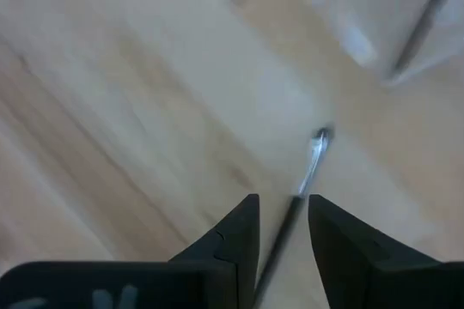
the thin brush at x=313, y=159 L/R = Right.
